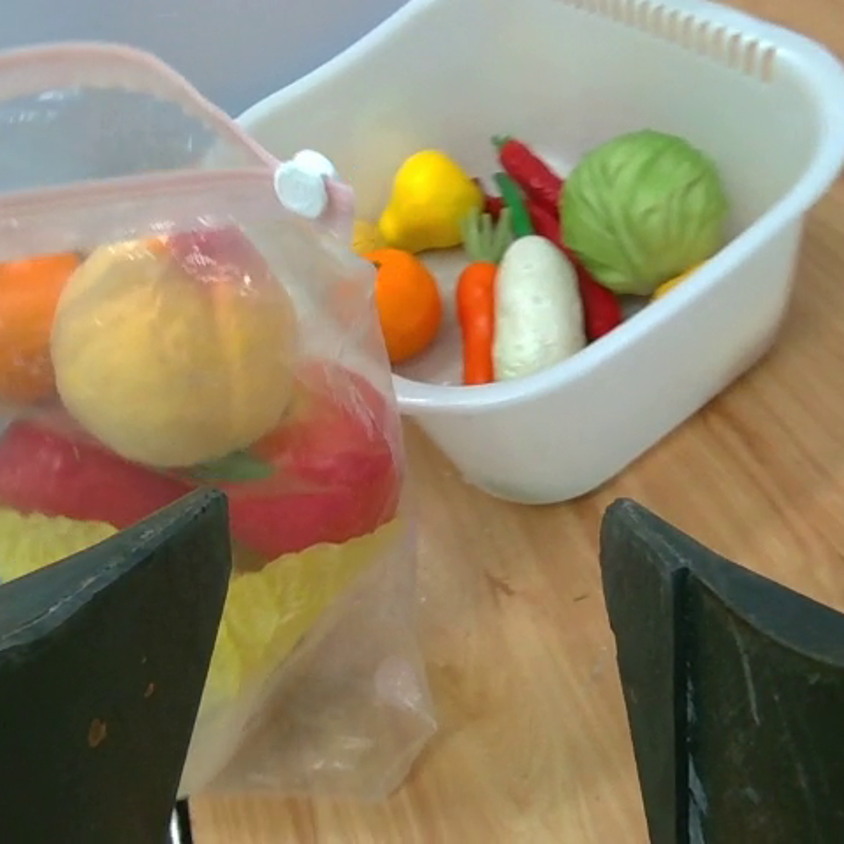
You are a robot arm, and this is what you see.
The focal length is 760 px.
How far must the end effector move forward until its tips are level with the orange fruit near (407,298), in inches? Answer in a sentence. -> The gripper's remaining advance to be level with the orange fruit near (407,298) is 11.4 in.
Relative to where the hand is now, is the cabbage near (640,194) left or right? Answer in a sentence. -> Relative to the gripper, the cabbage near (640,194) is on the right.
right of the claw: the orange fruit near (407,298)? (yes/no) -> no
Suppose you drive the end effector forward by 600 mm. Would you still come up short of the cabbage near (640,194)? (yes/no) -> no
